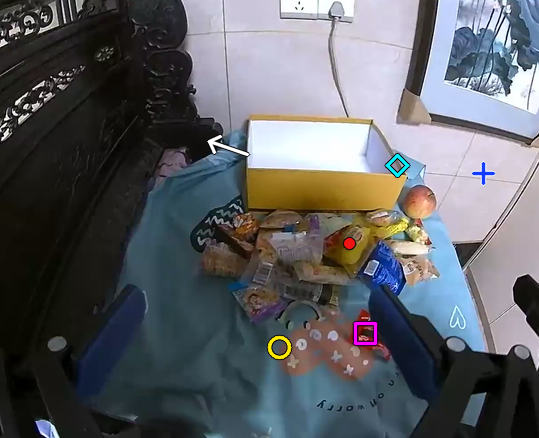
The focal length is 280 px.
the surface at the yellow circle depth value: 16 in
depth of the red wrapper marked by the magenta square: 16 in
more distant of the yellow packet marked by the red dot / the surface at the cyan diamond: the surface at the cyan diamond
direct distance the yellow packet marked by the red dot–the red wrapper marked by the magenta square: 6 in
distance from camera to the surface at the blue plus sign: 33 in
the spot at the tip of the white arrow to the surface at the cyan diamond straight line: 18 in
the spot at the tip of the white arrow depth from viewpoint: 26 in
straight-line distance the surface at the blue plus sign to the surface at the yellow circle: 39 in
